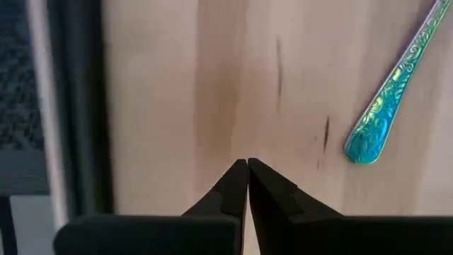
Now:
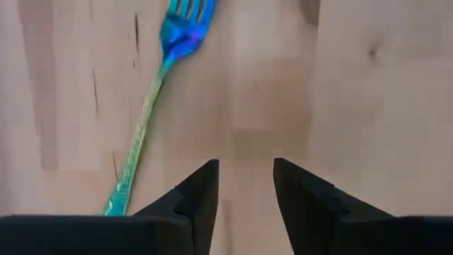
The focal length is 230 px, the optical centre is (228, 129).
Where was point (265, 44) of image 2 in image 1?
out of view
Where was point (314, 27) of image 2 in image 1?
out of view
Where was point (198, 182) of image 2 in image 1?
on the gripper
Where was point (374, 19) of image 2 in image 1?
out of view
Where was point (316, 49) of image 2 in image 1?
out of view
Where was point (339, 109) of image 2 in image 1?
out of view
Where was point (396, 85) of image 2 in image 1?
out of view
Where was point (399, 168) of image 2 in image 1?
out of view
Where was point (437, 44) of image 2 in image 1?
out of view
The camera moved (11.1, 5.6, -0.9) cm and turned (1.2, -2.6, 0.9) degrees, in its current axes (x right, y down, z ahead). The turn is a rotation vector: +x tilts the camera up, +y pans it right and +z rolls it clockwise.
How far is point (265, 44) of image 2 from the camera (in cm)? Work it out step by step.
Match in image 1: out of view, so can't triangulate
Depth ≈ 12.4 cm
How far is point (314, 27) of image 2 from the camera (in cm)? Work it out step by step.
Match in image 1: out of view, so can't triangulate
Depth ≈ 12.0 cm
